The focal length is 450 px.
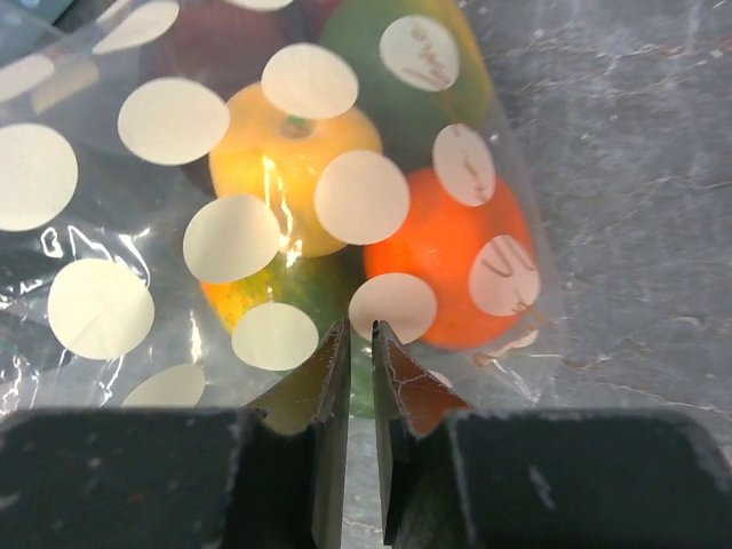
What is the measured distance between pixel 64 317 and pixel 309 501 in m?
0.099

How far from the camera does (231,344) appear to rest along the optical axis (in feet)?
0.465

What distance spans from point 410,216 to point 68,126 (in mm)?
100

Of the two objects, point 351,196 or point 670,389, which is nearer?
point 351,196

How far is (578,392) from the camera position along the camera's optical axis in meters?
0.223

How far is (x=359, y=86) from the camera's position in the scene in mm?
139

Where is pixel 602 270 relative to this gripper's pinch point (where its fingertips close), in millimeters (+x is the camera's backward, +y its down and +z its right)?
(-68, -20, 118)

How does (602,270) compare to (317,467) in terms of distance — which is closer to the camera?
(317,467)

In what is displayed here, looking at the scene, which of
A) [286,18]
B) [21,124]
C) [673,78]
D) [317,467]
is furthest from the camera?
[673,78]

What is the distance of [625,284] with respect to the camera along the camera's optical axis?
0.217 metres

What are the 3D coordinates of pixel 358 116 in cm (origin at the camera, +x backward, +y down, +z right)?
(-13.7, -4.9, -0.2)

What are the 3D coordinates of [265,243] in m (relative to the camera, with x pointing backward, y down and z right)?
(-0.132, -0.010, -0.030)

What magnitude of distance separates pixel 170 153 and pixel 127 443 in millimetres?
108

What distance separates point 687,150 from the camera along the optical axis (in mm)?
209

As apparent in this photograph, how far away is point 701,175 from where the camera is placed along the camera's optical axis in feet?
0.684

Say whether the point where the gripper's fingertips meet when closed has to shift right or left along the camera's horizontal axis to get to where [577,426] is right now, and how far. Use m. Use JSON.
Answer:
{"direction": "right", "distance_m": 0.018}

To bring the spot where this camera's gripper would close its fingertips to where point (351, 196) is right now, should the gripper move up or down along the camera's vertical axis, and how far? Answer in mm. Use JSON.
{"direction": "up", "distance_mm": 41}

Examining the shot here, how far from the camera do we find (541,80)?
0.217m

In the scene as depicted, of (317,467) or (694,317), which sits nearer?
(317,467)

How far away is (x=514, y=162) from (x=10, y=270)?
20.6cm

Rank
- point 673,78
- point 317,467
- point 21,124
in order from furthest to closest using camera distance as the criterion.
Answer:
1. point 673,78
2. point 21,124
3. point 317,467

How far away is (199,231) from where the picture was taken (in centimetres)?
12.6

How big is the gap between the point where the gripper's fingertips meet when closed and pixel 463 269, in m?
0.040

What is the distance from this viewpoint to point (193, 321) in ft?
0.441

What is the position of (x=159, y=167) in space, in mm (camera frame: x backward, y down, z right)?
(-122, -30, -57)

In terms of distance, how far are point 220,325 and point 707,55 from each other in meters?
0.245

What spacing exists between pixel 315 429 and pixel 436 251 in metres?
0.093
